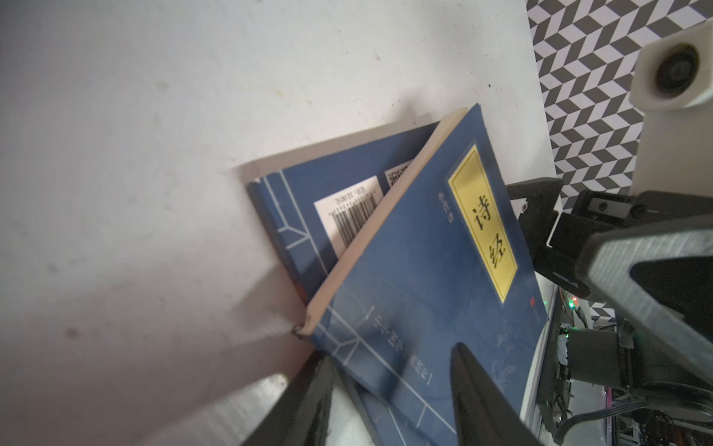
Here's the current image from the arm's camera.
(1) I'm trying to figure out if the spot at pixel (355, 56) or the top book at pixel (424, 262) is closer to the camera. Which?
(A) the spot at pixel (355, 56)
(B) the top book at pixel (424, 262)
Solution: B
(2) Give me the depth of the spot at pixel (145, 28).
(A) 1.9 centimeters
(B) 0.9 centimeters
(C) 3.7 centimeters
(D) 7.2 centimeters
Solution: D
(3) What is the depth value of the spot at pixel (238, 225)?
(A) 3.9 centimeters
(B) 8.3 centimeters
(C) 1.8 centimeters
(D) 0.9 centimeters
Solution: B
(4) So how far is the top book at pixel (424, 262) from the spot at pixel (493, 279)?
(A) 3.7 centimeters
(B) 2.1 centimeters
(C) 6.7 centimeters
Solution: C
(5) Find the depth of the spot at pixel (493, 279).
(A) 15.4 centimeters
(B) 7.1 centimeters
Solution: A
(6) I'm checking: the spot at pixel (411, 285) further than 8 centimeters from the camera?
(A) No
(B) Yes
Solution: B
